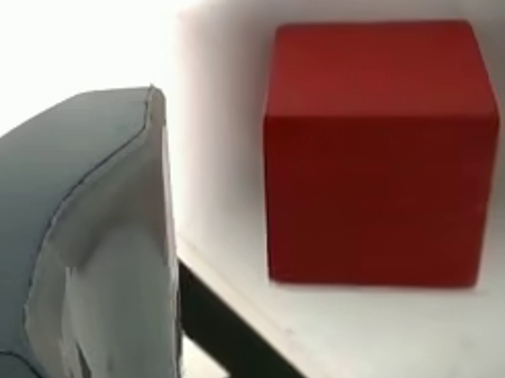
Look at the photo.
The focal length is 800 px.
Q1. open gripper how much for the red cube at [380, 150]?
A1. 1.6 in

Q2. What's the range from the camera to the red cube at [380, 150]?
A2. 5.6 in

